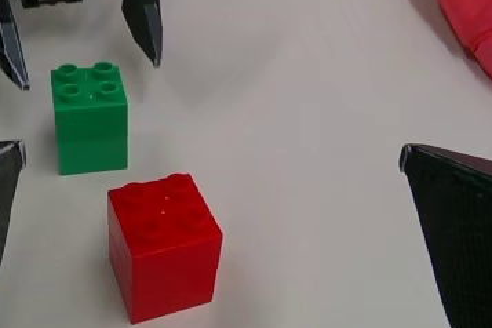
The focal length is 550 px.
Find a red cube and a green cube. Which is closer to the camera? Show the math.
Red cube: at (164, 234), depth ~ 17.7 cm
Green cube: at (91, 105), depth ~ 22.8 cm
Compare the depths: 17.7 < 22.8
Closer: red cube
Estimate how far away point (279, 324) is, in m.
0.20
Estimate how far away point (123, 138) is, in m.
0.24
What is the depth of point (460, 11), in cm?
36.7
